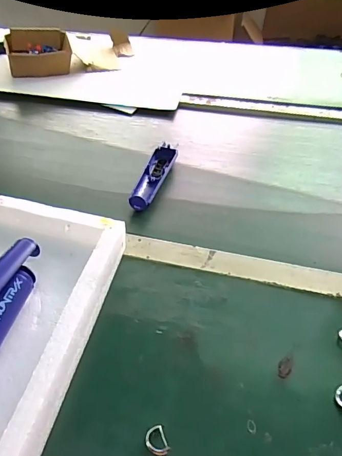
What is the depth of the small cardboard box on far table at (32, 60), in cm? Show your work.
Edges: (6, 52), (71, 52)
Physical span ~ 15.7 cm
Span in the image = 71 - 6 = 65 px
Focal length ~ 400 px
Depth = focal length * physical span / span in the image = 400 * 15.7 / 65 = 96.6 cm
